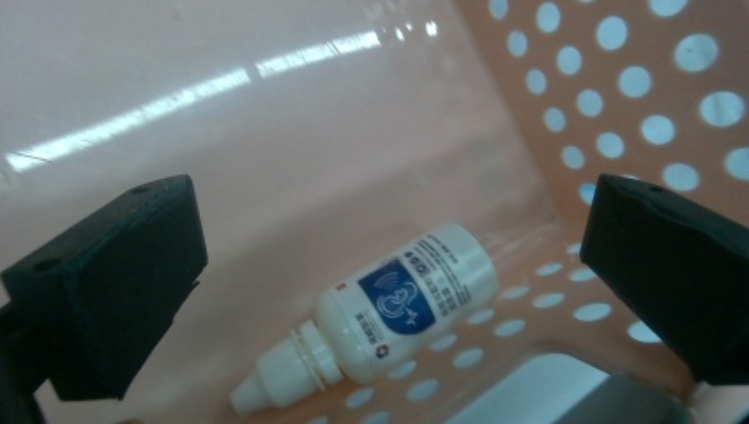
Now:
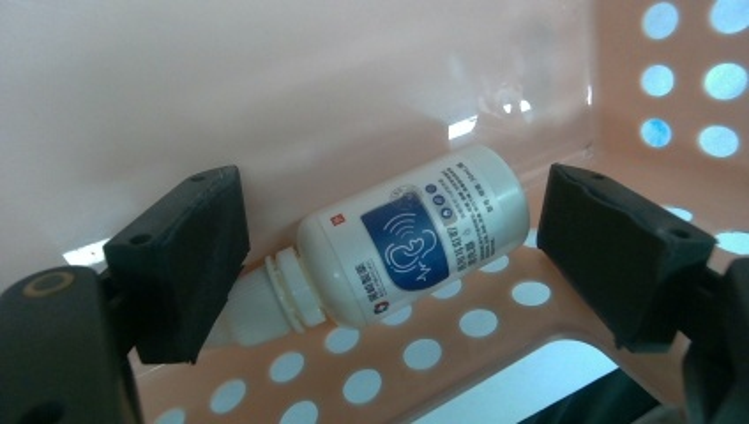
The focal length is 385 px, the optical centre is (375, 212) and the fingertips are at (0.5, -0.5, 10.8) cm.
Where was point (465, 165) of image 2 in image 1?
[434, 235]
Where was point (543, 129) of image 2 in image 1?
[507, 211]
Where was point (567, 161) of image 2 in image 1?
[540, 233]
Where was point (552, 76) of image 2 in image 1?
[499, 171]
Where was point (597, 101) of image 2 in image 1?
[545, 185]
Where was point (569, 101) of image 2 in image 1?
[521, 187]
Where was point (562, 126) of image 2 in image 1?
[523, 206]
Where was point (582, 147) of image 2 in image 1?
[548, 222]
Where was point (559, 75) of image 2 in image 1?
[504, 169]
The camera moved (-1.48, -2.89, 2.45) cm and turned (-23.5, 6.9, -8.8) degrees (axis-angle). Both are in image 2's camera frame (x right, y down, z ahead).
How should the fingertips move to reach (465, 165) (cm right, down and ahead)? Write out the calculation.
Same point in image 1: (434, 235)
Lens distortion: small
Without the rotation = (434, 235) rotated by (23.5, -6.9, 8.8) degrees = (397, 78)
Shift in y = 78 - 165 = -87 px
Pixels from centre = 78 - 212 = -134 px
Depth = (focal length · move down - pixels from centre · move ahead) / shift = (385 · (-2.89) - (-134) · 2.45) / (-87) = (-1112.65 - (-328.3)) / (-87) = -784.35 / (-87) = 9.0 cm
Right of the camera = (x - centre x) · depth / focal length = (465 - 375) · 9.0 / 385 = 2.1 cm
Down from the camera = (y - centre y) · depth / focal length = (165 - 212) · 9.0 / 385 = -1.1 cm
Offset = (right, down, depth) - fingertips = (2.1, -1.1, 9.0) - (0.5, -0.5, 10.8) = (1.6, -0.6, -1.8) cm
Is that point where the fingertips would close? maybe
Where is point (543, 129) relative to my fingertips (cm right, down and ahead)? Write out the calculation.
Same point in image 1: (507, 211)
Lens distortion: small
Without the rotation = (507, 211) rotated by (23.5, -6.9, 8.8) degrees = (476, 66)
Shift in x = 476 - 543 = -67 px
Pixels from centre = 476 - 375 = 101 px
Depth = (focal length · move right - pixels from centre · move ahead) / shift = (385 · (-1.48) - 101 · 2.45) / (-67) = (-569.8 - 247.45) / (-67) = -817.25 / (-67) = 12.2 cm
Right of the camera = (x - centre x) · depth / focal length = (543 - 375) · 12.2 / 385 = 5.3 cm
Down from the camera = (y - centre y) · depth / focal length = (129 - 212) · 12.2 / 385 = -2.6 cm
Offset = (right, down, depth) - fingertips = (5.3, -2.6, 12.2) - (0.5, -0.5, 10.8) = (4.8, -2.1, 1.4) cm
Is that point where the fingertips would close? no
